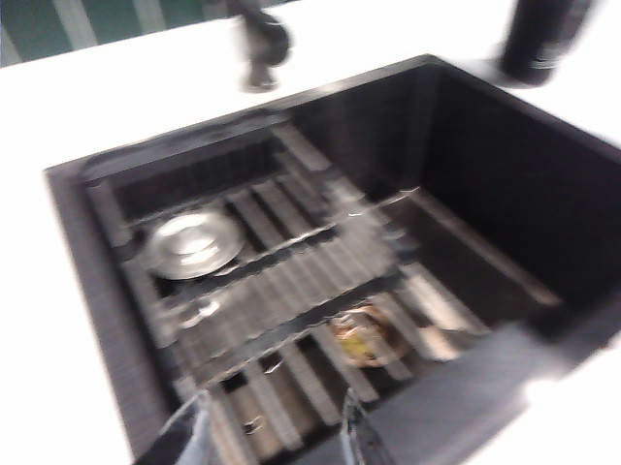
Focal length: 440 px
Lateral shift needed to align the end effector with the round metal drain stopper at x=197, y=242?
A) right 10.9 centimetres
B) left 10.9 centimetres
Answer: B)
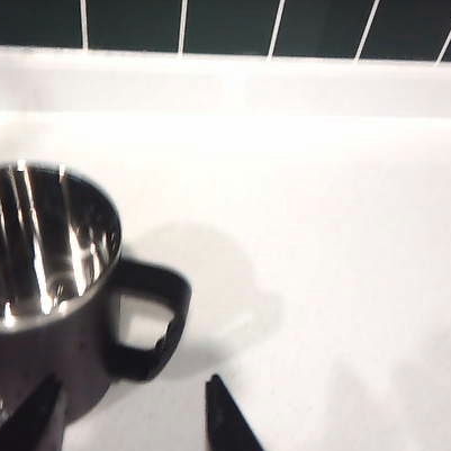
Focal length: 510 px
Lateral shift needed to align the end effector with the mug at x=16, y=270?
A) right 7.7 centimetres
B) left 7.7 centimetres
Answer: B)
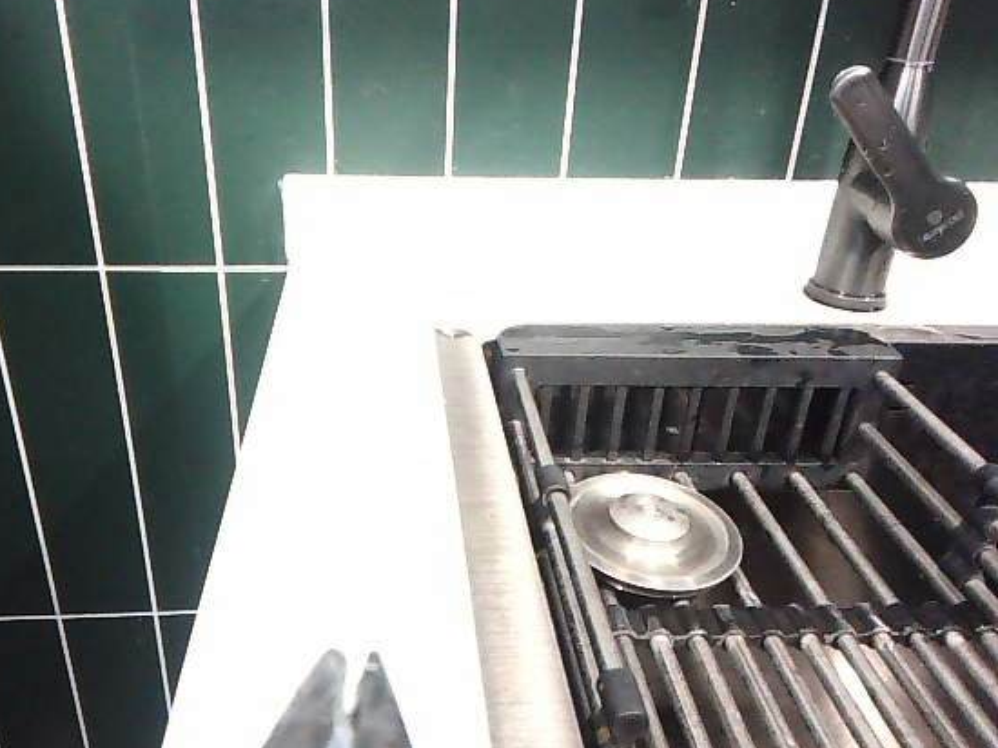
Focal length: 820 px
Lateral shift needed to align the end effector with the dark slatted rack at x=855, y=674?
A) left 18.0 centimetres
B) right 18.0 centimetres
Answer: B)
